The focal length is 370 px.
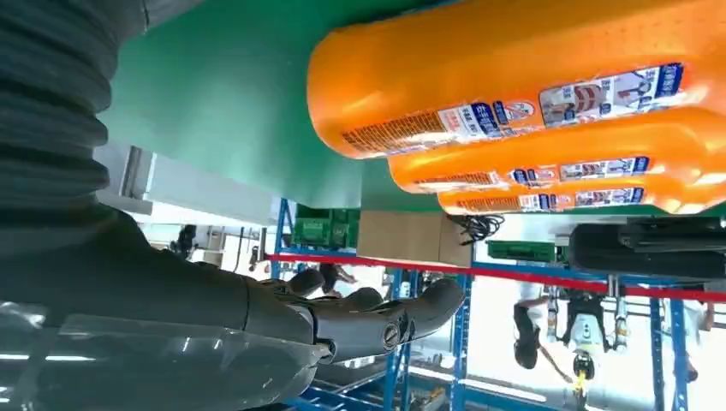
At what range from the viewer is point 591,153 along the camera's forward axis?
23.8 centimetres

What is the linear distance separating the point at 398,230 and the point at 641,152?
0.638 meters

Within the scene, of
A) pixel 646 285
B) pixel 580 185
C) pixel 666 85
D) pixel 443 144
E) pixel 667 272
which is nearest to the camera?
pixel 666 85

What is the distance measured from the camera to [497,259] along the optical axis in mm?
2492

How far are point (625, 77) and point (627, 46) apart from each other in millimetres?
13

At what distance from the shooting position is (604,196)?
0.327m

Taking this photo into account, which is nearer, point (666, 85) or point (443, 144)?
point (666, 85)

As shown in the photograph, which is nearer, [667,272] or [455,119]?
[455,119]

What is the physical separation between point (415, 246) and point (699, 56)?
70.5 centimetres

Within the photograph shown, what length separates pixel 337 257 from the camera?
286.4 centimetres

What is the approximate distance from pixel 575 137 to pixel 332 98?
155 mm

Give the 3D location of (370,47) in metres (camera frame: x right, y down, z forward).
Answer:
(0.004, -0.085, 0.195)

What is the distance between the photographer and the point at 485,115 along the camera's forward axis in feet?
0.614

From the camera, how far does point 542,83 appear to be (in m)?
0.165

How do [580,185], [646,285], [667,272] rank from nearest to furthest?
[580,185] → [667,272] → [646,285]

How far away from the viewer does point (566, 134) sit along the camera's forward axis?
23.5cm

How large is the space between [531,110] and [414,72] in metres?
0.060

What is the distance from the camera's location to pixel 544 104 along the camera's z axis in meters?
0.174

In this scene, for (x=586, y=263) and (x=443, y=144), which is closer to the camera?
(x=443, y=144)

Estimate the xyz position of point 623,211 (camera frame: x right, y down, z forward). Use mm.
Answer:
(437, 6, 616)

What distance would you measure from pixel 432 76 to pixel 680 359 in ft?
8.032

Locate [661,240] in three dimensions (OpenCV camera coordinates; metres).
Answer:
(0.515, 0.055, 0.635)

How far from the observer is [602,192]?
0.319 meters
